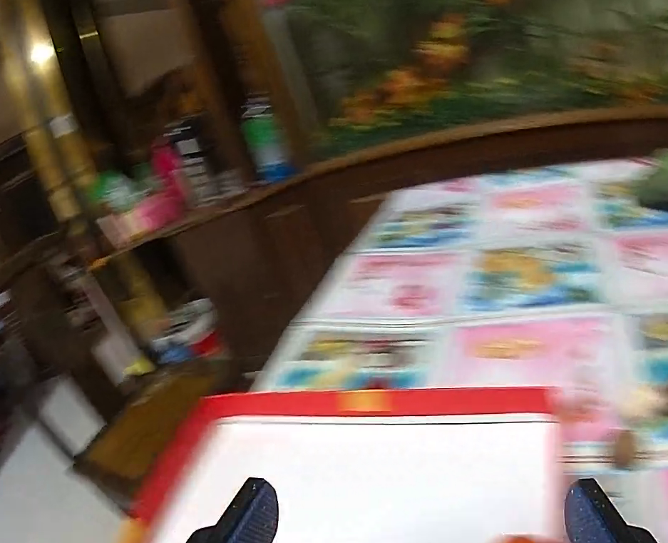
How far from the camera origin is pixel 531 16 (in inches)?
42.46

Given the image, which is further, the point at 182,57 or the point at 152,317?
the point at 152,317

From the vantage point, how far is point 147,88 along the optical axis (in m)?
1.939

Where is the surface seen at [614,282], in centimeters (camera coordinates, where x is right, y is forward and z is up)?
(24.4, 33.3, 0.0)

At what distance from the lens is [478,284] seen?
411mm

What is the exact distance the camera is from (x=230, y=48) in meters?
1.546

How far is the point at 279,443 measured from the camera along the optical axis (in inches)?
11.80

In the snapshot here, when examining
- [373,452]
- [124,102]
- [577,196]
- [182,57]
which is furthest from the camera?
[124,102]

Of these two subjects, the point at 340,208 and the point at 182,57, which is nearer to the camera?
the point at 340,208

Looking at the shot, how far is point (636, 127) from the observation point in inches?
40.04

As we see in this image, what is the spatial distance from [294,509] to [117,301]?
2126 mm

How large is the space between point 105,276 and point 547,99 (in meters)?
2.009

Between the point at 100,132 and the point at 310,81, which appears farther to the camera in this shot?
the point at 100,132

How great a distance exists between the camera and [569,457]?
208mm

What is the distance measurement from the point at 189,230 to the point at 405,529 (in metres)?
1.574

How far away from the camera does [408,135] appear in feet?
4.498

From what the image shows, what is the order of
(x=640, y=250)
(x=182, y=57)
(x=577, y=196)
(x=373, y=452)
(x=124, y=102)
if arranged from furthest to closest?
(x=124, y=102) → (x=182, y=57) → (x=577, y=196) → (x=640, y=250) → (x=373, y=452)

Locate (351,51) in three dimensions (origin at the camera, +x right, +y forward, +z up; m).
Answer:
(0.022, 1.349, 0.739)

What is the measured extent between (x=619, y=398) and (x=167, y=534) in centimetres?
32.0

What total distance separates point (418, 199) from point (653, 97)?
96.4 centimetres

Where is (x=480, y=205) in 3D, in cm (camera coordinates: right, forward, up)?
(19.5, 57.9, 9.5)

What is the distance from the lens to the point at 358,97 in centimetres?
141.6

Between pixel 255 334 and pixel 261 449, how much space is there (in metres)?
1.508
